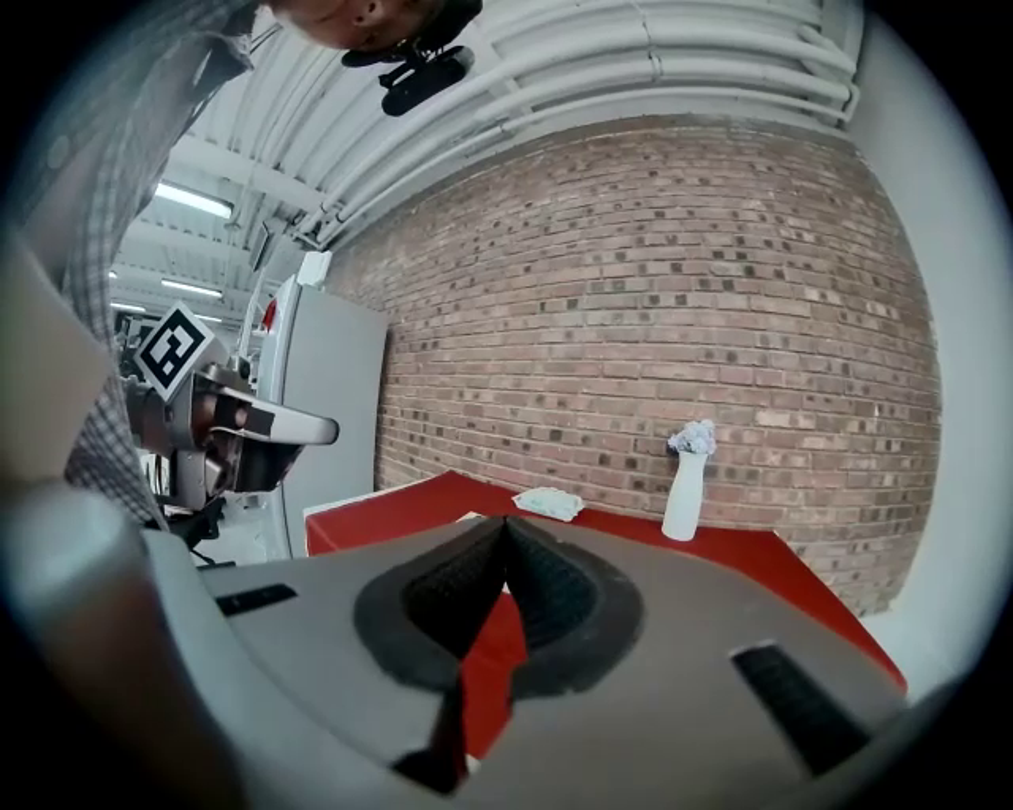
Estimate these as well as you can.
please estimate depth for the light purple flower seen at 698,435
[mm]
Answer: Roughly 508 mm from the viewpoint.
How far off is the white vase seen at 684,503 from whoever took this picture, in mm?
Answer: Somewhere near 515 mm.
